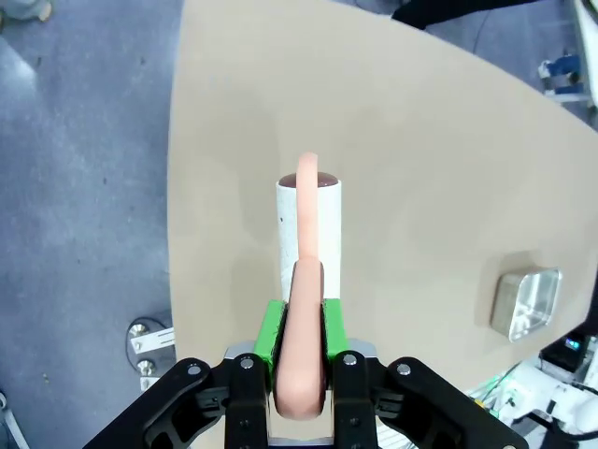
1. How long would a straight line from point (553, 122) to point (27, 175) be in inches? Round it.
59 inches
2. More than 8 inches between the camera and point (406, 141)? (Y/N)
Y
3. Give me the range from the camera to point (553, 122). Measure in inches. Round it.
22 inches
4. Tell me the distance from the viewpoint to point (538, 79). Measure in inches. Round it.
74 inches
5. Between point (216, 200) and point (146, 412), what's closest to the camera?
point (146, 412)
6. Which one is more in the foreground, point (263, 50) or point (27, 175)?
point (263, 50)
